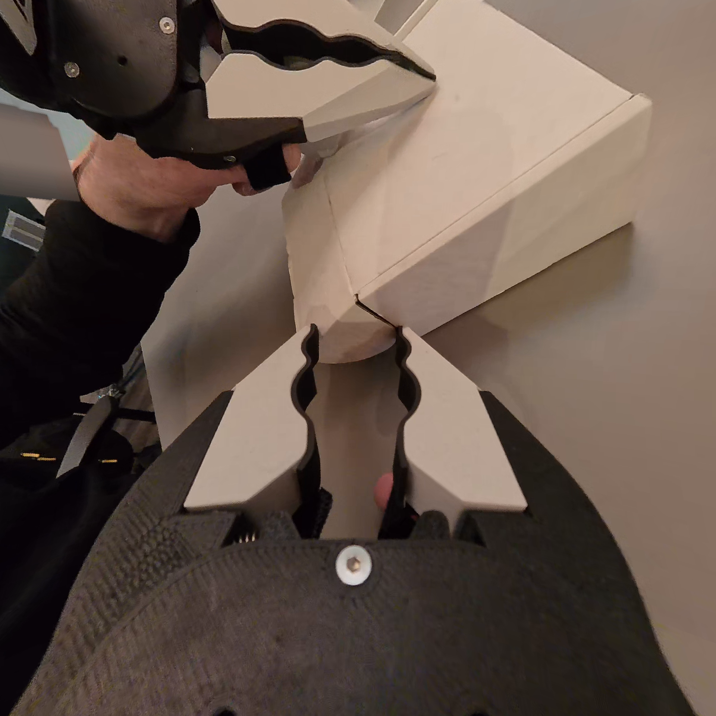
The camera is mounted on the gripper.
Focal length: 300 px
Give me the depth of the spot at pixel x=551, y=485. I need it in centimetres. Tell me briefly.
Answer:
It's 6.7cm away.
Give the depth of the spot at pixel x=664, y=269 relative to the camera. I need it in centimetres. Tell me briefly.
Answer:
Approximately 11.2cm.
Where along the depth axis is the spot at pixel x=455, y=388, counting from the camera? I need it in centimetres. Tell me briefly.
Answer:
Close to 9.4cm.
